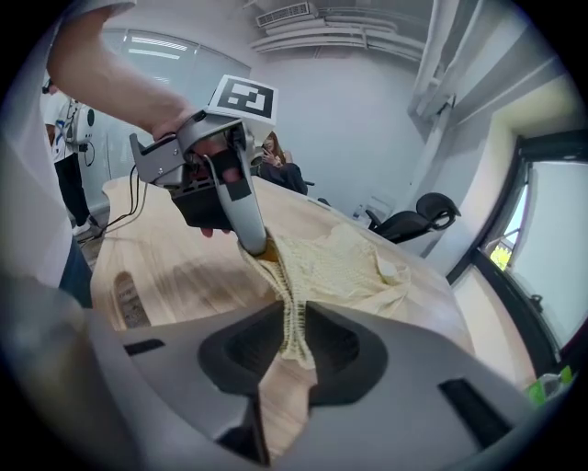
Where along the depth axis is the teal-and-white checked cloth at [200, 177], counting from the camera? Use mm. Not in view
